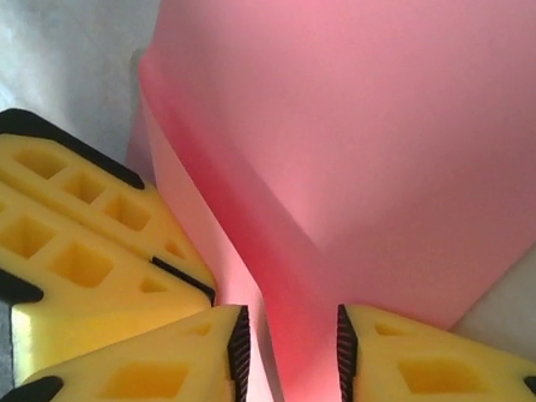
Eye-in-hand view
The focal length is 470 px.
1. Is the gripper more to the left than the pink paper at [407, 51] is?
Yes.
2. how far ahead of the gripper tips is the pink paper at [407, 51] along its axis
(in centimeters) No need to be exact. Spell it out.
One centimetre.
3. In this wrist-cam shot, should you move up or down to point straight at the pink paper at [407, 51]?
Up.
